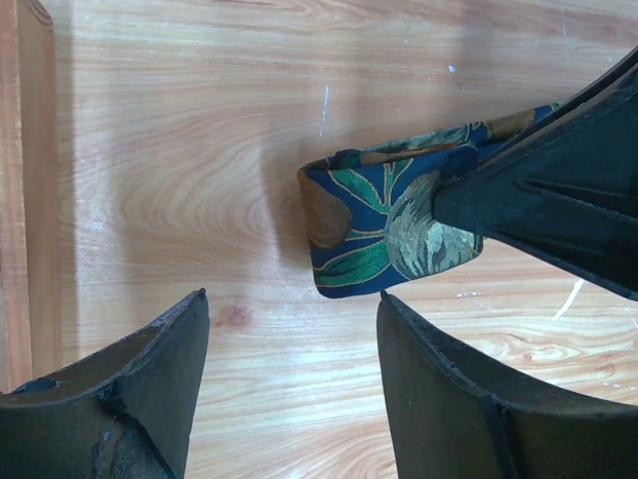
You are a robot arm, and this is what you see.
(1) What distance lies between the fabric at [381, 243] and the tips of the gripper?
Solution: My estimate: 1.8 inches.
